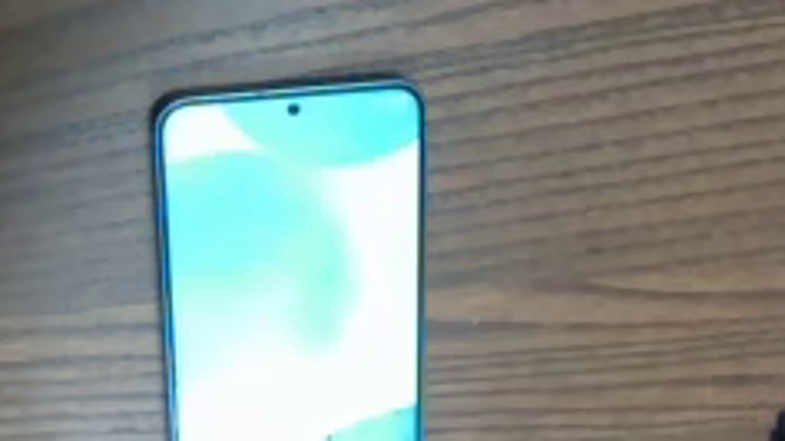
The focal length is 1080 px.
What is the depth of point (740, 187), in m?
0.340
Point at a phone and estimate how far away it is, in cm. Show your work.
Pixel: (286, 160)
Edge pixels: (167, 346), (422, 332)
Apparent size = sqrt((422 - 167)**2 + (346 - 332)**2) = 255 px
Actual size ~ 7.5 cm
Depth = focal length * actual size / apparent size = 1080 * 7.5 / 255 = 31.8 cm
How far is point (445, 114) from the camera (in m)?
0.311
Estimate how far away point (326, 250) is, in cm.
30.3
